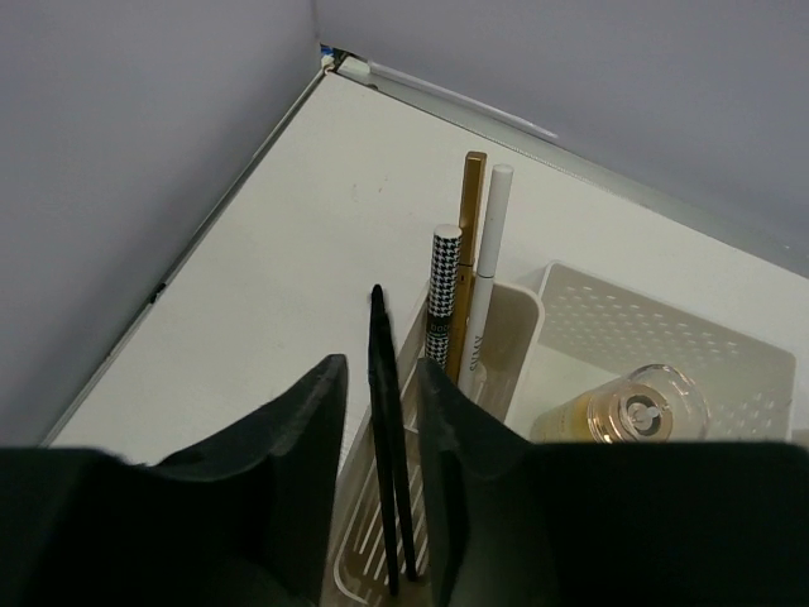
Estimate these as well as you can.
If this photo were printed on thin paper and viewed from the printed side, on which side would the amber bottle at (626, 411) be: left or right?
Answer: right
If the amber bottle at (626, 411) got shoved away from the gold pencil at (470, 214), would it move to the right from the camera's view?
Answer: yes
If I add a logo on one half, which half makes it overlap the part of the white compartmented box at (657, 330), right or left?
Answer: right
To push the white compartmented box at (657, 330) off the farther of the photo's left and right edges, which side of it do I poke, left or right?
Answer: right
